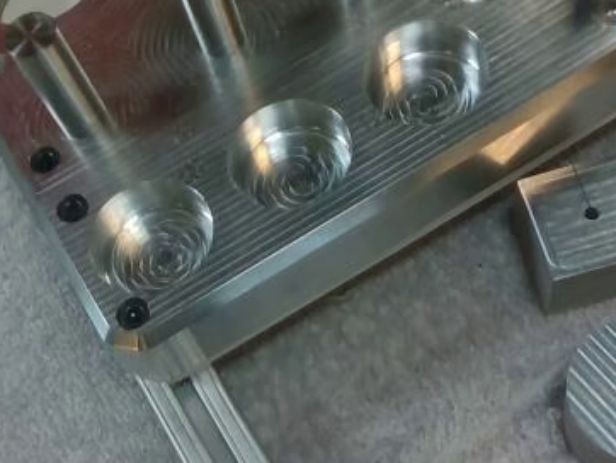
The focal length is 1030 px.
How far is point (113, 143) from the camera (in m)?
0.347
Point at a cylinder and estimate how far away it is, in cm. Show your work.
Position in the image: (45, 60)
Edges: (20, 17), (91, 135)
Apparent size = √((91 − 20)² + (135 − 17)²) = 138 px
Actual size ≈ 4.5 cm
Depth = focal length × actual size ÷ apparent size = 1030 × 4.5 ÷ 138 = 33.6 cm
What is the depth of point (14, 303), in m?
0.396
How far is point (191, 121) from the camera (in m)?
0.346
